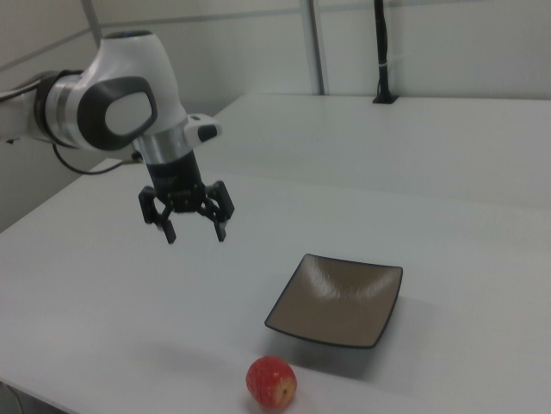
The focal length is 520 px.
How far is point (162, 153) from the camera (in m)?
0.754
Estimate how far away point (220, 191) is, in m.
0.818
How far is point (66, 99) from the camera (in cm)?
65.3
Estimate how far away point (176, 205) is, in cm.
84.2
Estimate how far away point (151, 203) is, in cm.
85.7
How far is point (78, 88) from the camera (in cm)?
65.2
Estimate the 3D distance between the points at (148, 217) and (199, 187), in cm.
11.4
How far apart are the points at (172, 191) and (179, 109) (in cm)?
12.5
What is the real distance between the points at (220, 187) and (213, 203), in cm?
4.4
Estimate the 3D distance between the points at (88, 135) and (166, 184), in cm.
16.4
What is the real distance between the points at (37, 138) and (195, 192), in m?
0.237
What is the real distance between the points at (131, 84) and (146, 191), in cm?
22.3
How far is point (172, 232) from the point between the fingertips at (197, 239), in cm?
4.5
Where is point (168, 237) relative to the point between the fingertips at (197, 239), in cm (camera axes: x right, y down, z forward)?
-4.9, -0.3, -0.4
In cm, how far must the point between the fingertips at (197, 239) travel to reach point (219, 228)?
5.6
